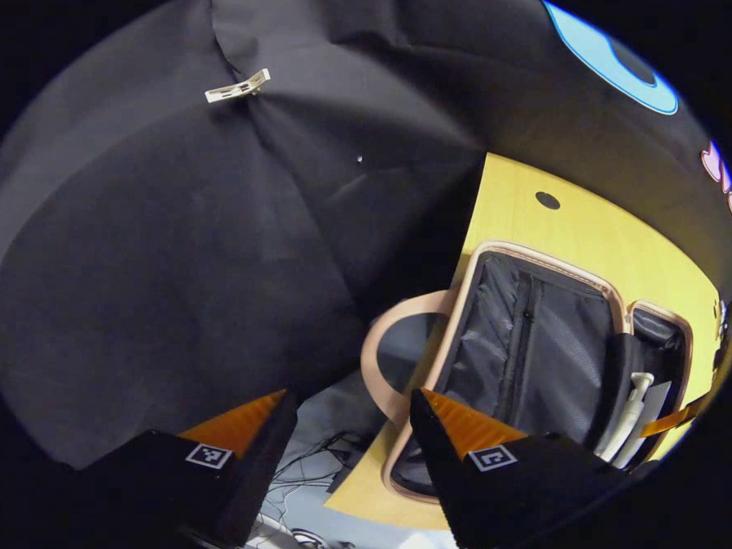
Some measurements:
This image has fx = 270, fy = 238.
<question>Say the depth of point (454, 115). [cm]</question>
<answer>40.1 cm</answer>
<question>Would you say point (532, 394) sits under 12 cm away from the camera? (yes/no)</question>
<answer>No</answer>
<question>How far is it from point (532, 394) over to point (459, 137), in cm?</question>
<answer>51.8 cm</answer>
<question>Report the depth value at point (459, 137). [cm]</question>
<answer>45.1 cm</answer>
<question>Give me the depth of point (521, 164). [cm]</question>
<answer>47.0 cm</answer>
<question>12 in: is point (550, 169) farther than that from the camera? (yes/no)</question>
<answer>Yes</answer>
